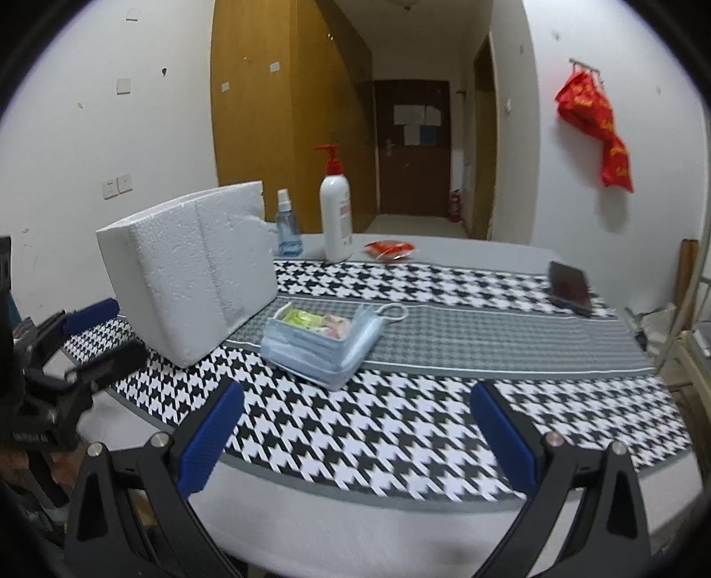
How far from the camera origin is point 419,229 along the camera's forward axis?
3.168m

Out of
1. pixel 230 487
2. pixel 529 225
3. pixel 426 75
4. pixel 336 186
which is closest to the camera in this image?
pixel 230 487

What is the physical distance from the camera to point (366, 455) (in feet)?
0.559

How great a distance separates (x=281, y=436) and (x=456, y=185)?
12.944ft

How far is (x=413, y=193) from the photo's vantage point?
362.2cm

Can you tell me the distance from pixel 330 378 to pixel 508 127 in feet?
6.253

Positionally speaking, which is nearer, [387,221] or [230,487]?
[230,487]

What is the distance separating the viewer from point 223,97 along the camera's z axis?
1.180m

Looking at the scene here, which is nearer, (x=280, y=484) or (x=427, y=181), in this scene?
(x=280, y=484)

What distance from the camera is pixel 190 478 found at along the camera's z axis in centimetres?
5.7

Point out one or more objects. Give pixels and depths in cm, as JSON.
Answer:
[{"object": "desk", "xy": [445, 525], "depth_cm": 11.8}, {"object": "white foam box", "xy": [187, 271], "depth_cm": 22.5}, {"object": "houndstooth table runner", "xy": [400, 427], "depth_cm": 18.9}]

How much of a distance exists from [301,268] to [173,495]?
42.9 cm

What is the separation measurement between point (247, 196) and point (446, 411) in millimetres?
298

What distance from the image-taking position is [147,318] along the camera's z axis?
0.738 ft

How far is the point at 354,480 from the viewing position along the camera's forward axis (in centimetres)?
15.3

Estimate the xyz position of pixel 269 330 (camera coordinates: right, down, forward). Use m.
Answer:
(-0.083, 0.026, 0.253)

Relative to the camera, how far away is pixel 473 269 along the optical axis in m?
0.417

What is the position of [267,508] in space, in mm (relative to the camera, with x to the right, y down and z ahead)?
(-57, 134, 133)
